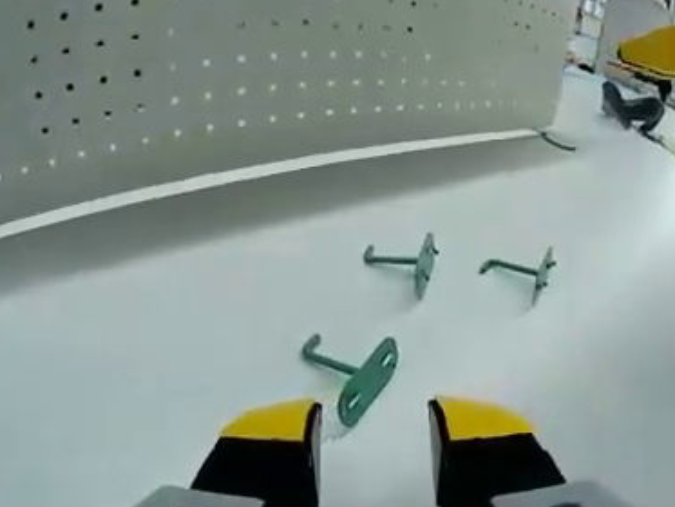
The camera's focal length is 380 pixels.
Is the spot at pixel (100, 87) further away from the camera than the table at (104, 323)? Yes.
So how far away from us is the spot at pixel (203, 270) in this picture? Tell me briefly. Approximately 222 millimeters.
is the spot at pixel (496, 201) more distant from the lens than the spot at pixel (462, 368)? Yes.
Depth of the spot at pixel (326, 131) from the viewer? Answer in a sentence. I'd say 323 millimeters.
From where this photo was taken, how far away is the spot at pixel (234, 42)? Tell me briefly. 239 millimeters or so.
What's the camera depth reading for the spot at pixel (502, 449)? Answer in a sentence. The depth is 75 millimeters.
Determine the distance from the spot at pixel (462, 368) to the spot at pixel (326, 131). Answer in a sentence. I get 232 millimeters.
